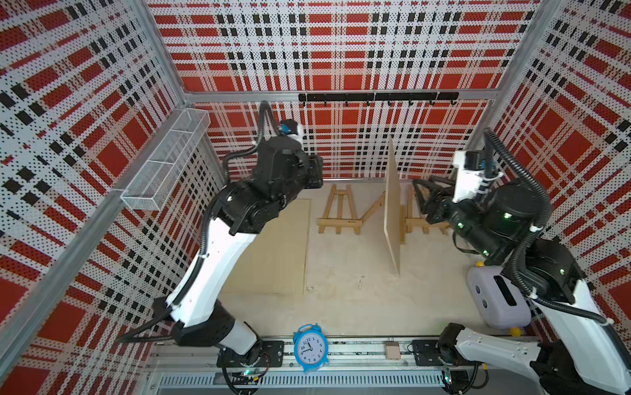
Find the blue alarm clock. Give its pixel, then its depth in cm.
(311, 349), 73.5 cm
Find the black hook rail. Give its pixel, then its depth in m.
(389, 97), 0.902 m
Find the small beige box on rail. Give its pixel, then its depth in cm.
(393, 352), 74.9 cm
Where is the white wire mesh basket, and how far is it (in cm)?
(156, 180), 71.9 cm
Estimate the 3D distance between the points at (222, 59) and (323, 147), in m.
0.511
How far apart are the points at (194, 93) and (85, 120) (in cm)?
40.9
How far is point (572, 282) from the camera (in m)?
0.349
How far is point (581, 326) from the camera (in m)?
0.347
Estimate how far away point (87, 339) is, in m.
0.561
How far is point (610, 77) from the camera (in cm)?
57.4
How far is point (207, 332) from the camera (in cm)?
41.5
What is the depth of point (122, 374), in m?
0.652
